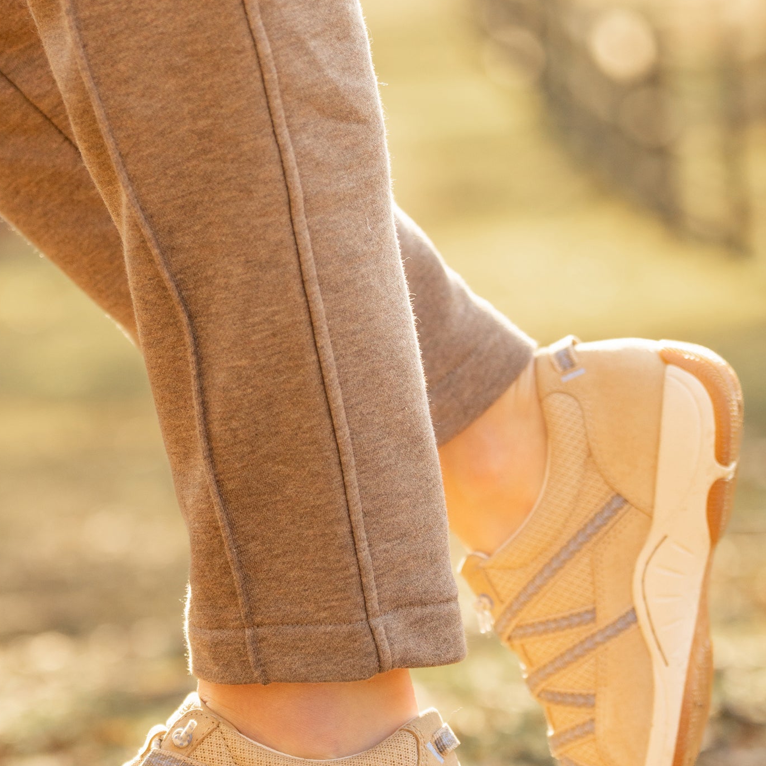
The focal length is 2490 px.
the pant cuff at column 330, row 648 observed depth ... 103 centimeters
